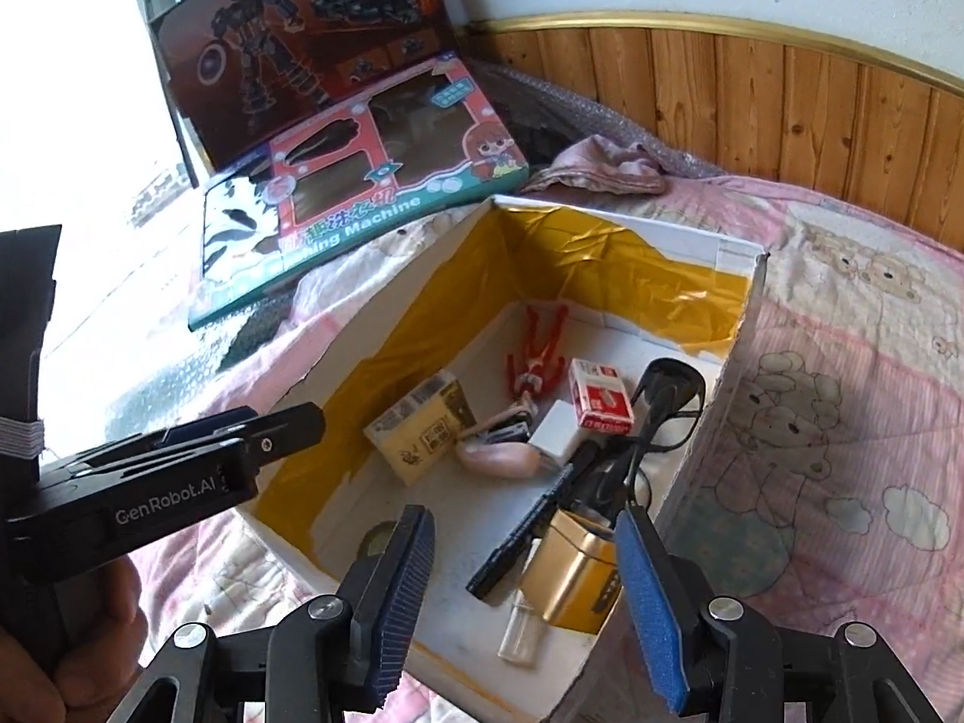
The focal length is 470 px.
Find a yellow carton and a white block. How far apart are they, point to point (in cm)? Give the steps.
Yellow carton: pixel (422, 435), depth ≈ 33.4 cm
White block: pixel (561, 439), depth ≈ 32.9 cm
Offset across the image ≈ 9.8 cm
Depth offset = 33.4 - 32.9 = 0.5 cm
Total distance = √(offset across the image² + depth offset²) = √(9.8² + 0.5²) = 9.8 cm
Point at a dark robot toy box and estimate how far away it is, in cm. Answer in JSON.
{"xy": [303, 47], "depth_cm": 53.1}
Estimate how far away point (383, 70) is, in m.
0.594
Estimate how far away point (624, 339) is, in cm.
40.3
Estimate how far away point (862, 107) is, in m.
0.365
